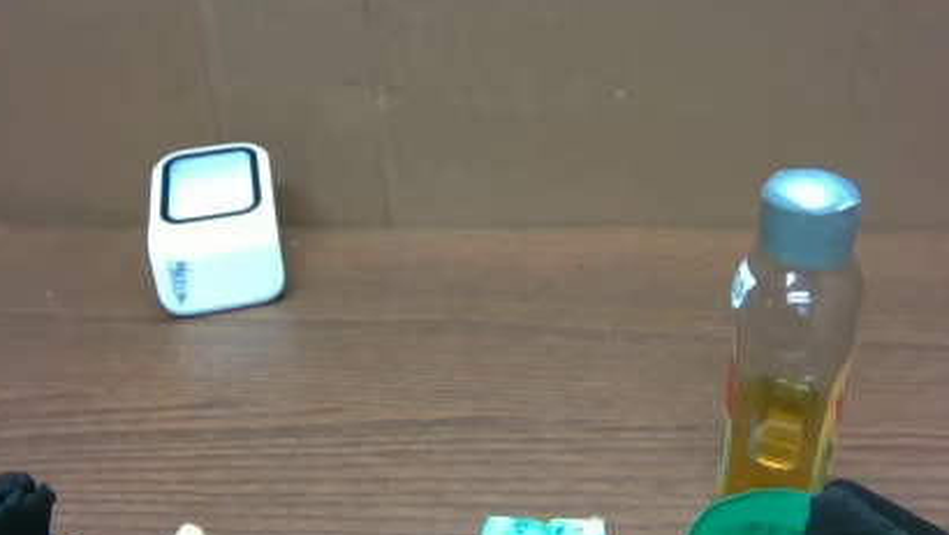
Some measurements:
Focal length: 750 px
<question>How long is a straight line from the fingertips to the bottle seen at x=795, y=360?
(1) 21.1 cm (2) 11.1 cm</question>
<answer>1</answer>
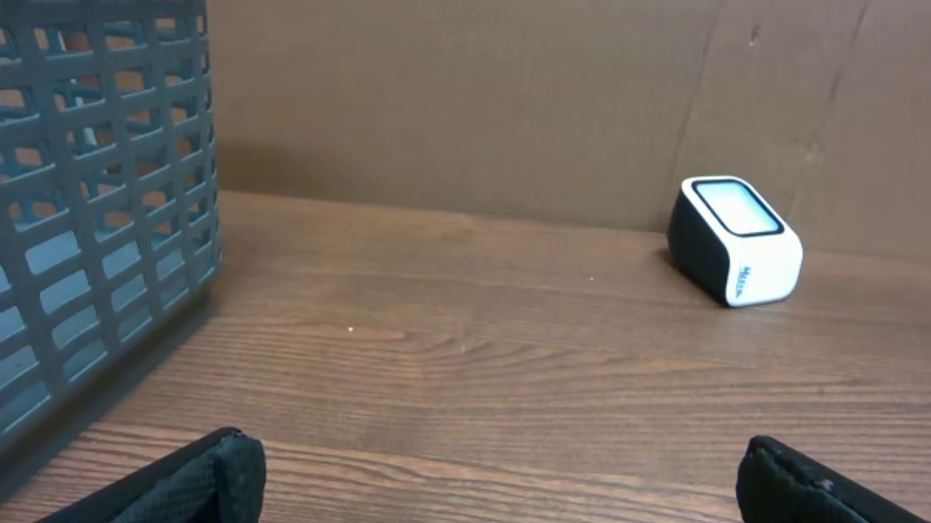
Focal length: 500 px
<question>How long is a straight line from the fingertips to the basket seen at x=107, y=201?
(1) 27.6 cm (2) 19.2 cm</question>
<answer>1</answer>
